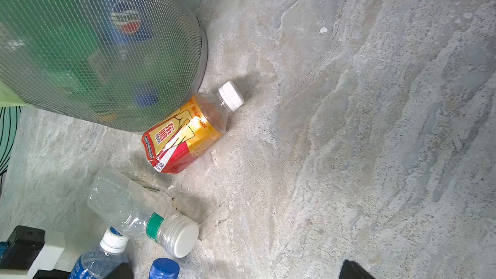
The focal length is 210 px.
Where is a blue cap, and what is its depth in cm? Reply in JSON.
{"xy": [163, 274], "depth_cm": 23.1}
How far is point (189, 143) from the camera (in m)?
0.243
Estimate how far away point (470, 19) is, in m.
0.188
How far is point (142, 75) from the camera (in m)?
0.241
